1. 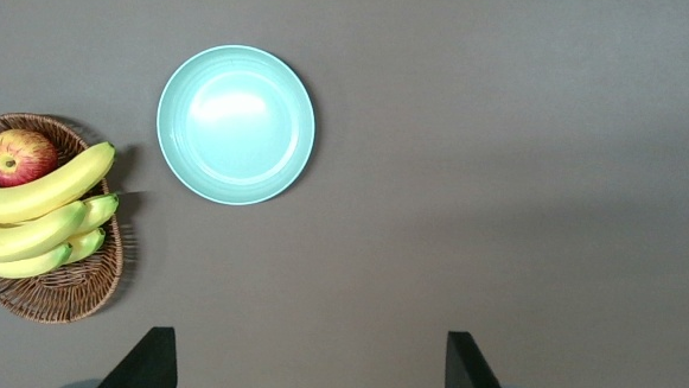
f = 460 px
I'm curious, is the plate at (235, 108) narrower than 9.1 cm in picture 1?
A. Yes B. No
B

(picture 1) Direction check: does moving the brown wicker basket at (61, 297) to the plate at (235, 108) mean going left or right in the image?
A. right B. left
A

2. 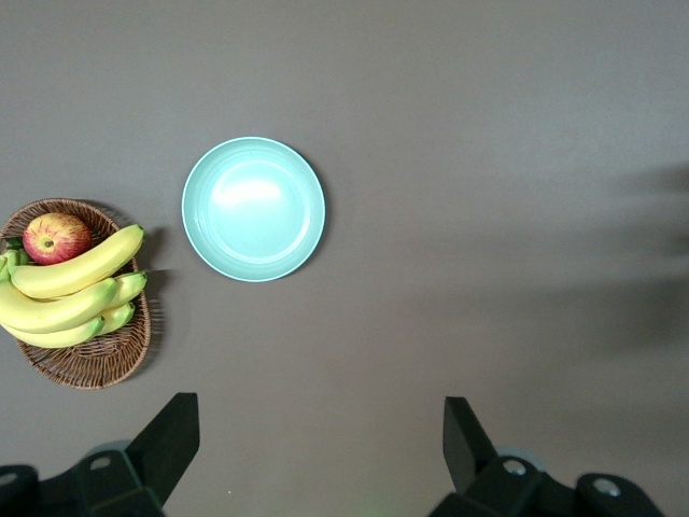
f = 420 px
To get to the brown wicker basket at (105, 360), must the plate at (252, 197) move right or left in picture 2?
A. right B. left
B

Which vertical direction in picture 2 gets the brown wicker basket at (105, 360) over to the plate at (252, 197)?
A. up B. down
A

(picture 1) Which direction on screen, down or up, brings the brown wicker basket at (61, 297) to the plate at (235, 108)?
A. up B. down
A

